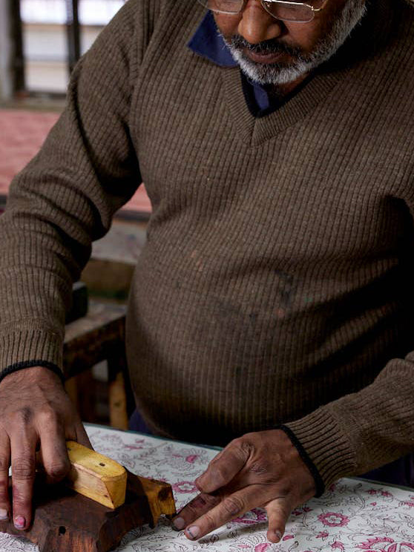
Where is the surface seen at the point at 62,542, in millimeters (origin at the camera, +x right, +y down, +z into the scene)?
(-168, 311, 1115)

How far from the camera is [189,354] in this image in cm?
154

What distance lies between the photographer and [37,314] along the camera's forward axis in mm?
1440

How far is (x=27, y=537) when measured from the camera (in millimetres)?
1149

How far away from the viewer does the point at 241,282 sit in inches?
58.3

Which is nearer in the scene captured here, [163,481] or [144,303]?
[163,481]

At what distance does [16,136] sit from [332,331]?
12.1ft

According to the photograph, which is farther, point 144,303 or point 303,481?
point 144,303

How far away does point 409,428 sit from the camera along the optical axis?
1344 mm

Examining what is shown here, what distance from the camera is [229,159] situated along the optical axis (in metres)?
1.48

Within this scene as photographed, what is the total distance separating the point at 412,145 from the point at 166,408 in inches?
22.8

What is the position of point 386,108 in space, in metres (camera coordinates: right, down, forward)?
(0.26, -0.24, 1.42)

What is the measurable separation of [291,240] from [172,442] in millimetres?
356

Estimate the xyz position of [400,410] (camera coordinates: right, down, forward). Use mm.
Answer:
(266, 186, 1339)

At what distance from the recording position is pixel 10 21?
6600 mm

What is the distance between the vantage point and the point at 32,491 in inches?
45.8

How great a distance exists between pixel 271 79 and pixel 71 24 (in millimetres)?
5318

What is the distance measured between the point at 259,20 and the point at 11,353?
58cm

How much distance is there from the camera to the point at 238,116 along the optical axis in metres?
1.49

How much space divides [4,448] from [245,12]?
66cm

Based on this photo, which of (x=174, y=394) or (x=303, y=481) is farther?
(x=174, y=394)
